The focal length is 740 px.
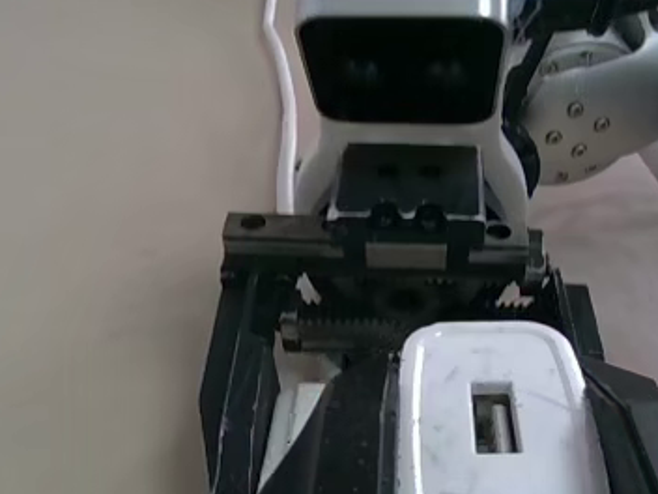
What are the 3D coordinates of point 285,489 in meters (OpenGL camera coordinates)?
(-0.004, -0.023, -0.069)

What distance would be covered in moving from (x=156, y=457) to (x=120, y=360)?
4.2 cm

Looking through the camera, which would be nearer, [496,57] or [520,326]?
[520,326]

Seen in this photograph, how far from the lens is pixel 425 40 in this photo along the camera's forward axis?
0.147 meters

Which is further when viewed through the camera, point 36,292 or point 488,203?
point 36,292

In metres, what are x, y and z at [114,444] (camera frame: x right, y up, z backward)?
(-0.055, -0.051, -0.192)

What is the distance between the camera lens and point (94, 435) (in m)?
0.195

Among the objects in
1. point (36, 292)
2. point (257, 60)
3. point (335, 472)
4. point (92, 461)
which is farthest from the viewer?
point (257, 60)

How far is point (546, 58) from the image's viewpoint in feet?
0.782

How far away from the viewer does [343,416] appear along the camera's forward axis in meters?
0.079

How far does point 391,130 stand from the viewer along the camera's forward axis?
0.179 m

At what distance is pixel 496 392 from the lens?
8.7 centimetres

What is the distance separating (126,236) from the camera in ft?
0.923

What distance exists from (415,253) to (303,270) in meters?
0.027

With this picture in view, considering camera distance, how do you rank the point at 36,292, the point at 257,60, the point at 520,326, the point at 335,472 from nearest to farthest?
1. the point at 335,472
2. the point at 520,326
3. the point at 36,292
4. the point at 257,60

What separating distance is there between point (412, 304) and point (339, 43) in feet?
0.205

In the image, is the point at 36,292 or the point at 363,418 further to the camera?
the point at 36,292

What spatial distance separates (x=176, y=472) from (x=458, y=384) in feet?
0.385

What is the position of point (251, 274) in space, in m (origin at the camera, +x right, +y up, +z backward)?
(-0.018, -0.007, -0.177)

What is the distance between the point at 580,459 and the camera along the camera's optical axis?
0.244ft

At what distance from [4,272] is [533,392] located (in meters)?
0.220

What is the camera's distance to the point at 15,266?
0.262m
